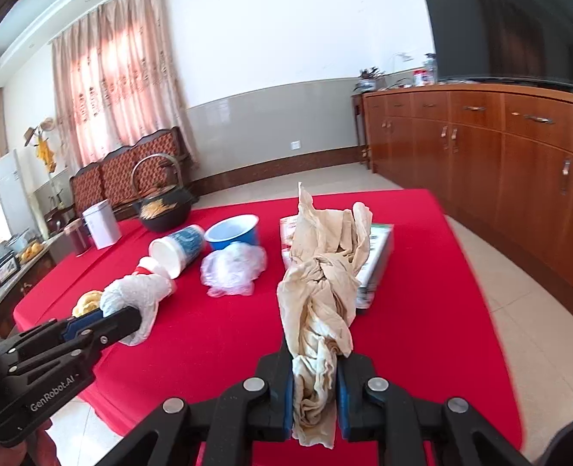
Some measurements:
Question: How far does the camera sit from the spot at (106, 176), in centimetres?
Answer: Approx. 241.0 centimeters

Question: Depth order question: does the white wad at (137, 297) come after the spot at (240, 192) going away from the camera? (Y/N)
Answer: N

Question: Can you tell how far the long beige crumpled paper at (323, 286) is from the camera, in centimetres?
Answer: Approx. 10.1 centimeters

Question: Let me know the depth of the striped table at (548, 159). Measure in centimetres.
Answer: I don't see a striped table.

